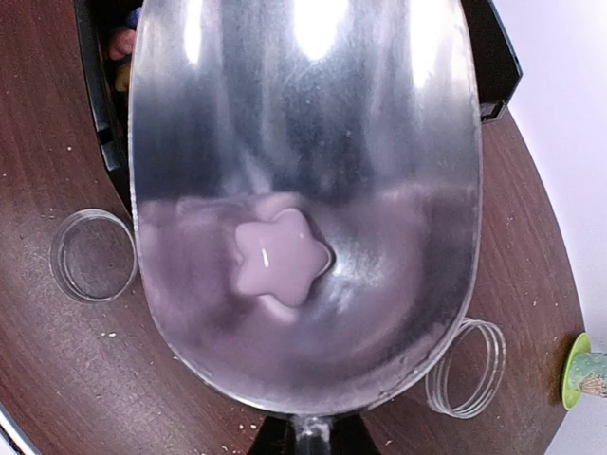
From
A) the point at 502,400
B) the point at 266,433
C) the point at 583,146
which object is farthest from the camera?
the point at 583,146

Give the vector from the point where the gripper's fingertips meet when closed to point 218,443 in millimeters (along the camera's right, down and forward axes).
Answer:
(-72, 117, 114)

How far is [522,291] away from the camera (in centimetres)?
37.2

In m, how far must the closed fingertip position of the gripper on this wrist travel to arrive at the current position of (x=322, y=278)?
0.045

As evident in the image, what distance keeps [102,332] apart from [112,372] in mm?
30

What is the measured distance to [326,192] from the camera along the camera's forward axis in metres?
0.125

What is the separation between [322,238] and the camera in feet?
0.405

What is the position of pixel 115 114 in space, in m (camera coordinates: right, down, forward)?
(-0.094, -0.054, 0.131)

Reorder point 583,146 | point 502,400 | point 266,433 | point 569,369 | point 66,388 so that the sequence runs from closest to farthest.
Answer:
point 266,433 → point 66,388 → point 502,400 → point 583,146 → point 569,369

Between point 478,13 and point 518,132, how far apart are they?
246 millimetres

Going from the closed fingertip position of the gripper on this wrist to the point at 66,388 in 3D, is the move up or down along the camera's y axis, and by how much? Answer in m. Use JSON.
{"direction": "down", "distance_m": 0.065}

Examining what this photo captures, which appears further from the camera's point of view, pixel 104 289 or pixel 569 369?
pixel 569 369

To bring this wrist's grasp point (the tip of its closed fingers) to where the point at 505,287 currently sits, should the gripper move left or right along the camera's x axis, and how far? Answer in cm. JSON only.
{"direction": "right", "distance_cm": 25.1}

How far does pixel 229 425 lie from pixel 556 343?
522 mm

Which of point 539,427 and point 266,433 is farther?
point 539,427

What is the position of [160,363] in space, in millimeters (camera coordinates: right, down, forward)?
(-107, 100, 202)

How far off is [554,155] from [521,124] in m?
0.077

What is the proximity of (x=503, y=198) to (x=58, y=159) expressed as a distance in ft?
1.596

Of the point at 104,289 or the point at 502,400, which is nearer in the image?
the point at 104,289

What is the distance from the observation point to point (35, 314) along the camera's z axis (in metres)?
0.169

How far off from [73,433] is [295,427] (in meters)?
0.229

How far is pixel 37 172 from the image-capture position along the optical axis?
0.181 metres

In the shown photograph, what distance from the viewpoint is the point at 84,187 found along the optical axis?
196mm

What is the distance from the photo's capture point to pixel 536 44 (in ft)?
1.120

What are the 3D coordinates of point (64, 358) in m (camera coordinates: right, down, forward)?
(-0.177, 0.097, 0.173)

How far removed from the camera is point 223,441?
20.8 cm

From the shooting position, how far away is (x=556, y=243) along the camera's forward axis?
0.433 m
